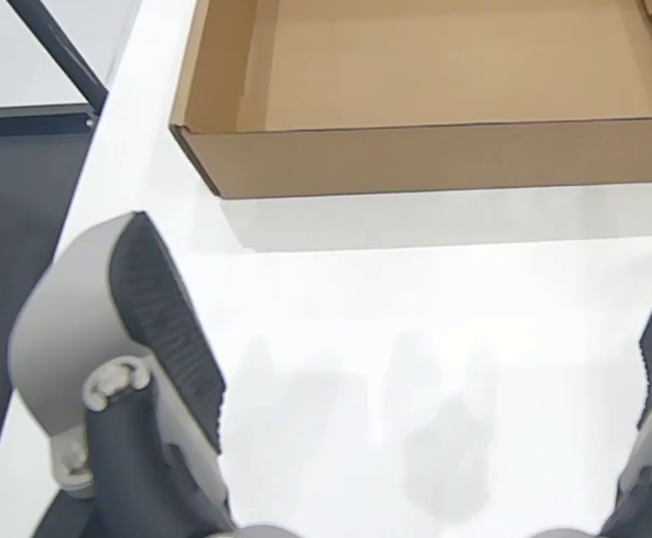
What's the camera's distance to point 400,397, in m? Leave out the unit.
0.263

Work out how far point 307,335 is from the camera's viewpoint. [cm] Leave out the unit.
28.1

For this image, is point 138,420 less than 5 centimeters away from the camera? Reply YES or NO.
NO

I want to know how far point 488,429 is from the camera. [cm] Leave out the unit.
25.1

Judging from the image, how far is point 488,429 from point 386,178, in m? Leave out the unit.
0.141

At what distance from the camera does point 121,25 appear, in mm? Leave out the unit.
1159

